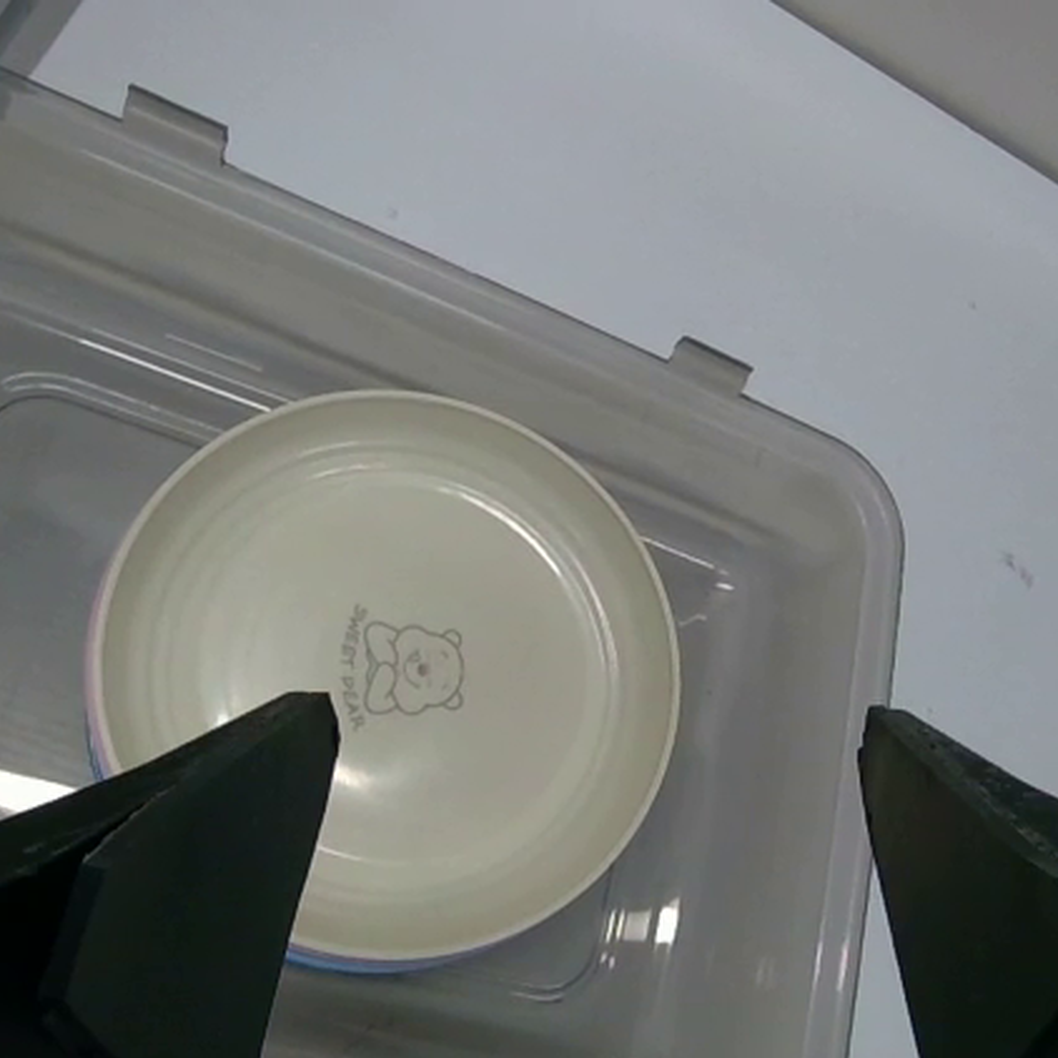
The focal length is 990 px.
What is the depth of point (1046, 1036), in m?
0.082
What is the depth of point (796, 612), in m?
0.456
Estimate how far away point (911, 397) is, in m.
0.568
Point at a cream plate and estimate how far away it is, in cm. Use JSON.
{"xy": [397, 552], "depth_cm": 35.3}
